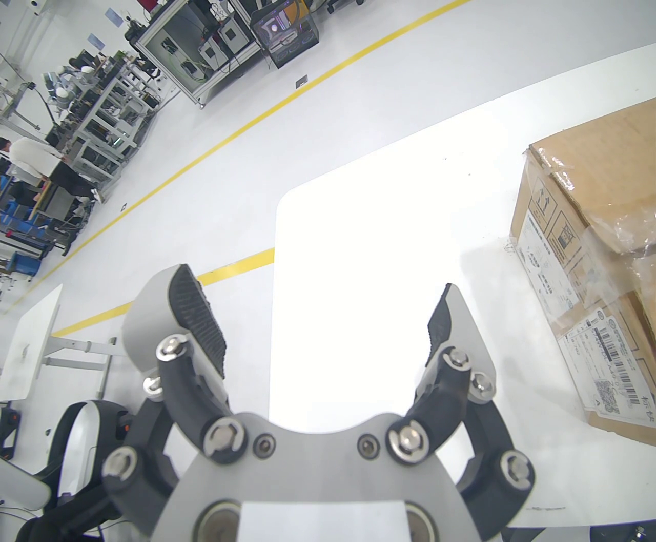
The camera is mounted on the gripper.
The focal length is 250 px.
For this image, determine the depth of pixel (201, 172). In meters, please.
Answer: 2.36m
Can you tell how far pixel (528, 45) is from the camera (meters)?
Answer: 1.13m
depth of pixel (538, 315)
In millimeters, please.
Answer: 284mm
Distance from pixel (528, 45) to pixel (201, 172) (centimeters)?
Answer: 258cm
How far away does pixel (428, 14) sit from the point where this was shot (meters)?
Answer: 1.62m
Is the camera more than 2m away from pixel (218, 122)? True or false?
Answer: True
